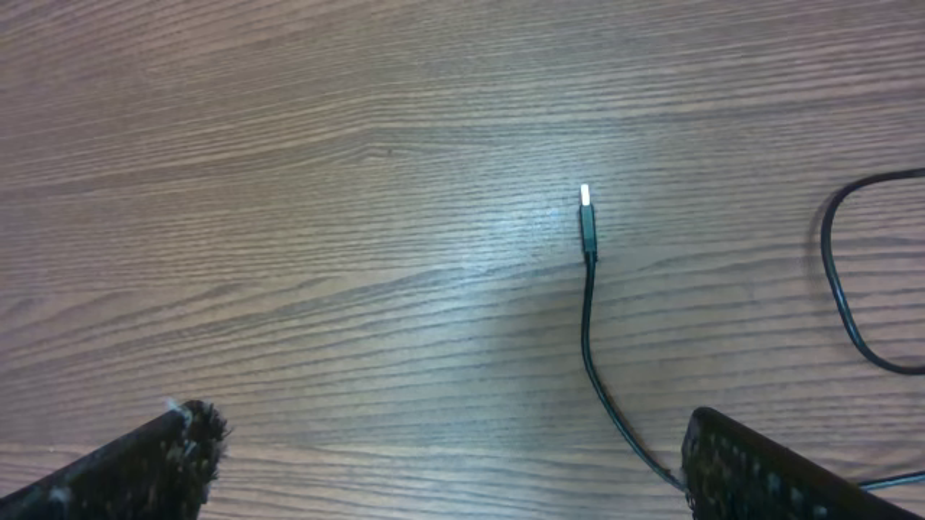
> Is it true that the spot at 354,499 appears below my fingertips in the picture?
Yep.
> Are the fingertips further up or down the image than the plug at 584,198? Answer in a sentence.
In the image, the fingertips appear further down.
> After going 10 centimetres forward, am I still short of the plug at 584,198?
yep
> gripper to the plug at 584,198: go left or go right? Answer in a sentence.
To grasp the plug at 584,198, the jaws have to slide right.
